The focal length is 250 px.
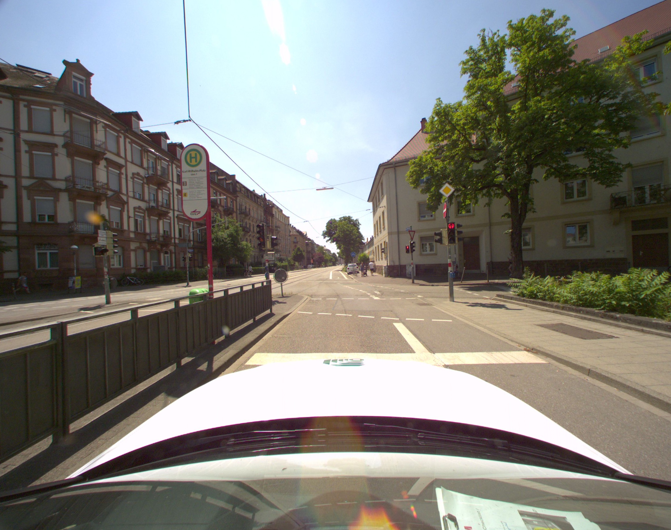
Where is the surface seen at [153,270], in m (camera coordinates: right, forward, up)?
(-20.53, 27.67, -0.71)

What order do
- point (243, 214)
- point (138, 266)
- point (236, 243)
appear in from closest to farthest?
point (138, 266)
point (236, 243)
point (243, 214)

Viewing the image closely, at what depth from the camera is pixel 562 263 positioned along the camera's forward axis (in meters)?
17.3

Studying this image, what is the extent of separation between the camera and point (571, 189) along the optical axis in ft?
56.9

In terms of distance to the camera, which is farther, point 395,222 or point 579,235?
point 395,222

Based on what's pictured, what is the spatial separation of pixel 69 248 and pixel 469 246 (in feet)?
110

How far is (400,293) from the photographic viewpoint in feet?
41.1

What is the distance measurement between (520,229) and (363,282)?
1250 cm

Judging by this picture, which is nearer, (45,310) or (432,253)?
(45,310)

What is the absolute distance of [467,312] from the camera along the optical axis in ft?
24.4

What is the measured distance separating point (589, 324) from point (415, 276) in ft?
54.1

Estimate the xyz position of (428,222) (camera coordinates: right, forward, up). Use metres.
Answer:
(7.68, 21.97, 3.54)

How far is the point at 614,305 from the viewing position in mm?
5659

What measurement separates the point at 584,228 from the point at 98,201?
127ft

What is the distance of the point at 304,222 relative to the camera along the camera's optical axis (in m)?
24.5

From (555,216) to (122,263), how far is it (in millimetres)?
37390

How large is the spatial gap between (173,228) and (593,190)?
41.0m

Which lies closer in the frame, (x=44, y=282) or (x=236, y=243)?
(x=44, y=282)

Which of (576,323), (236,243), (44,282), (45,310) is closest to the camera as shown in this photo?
(576,323)

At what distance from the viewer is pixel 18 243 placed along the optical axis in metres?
19.8

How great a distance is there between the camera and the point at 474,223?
66.6 ft

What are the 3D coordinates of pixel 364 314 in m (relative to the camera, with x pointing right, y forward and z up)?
(0.73, 7.67, -1.54)

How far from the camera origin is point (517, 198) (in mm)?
15523
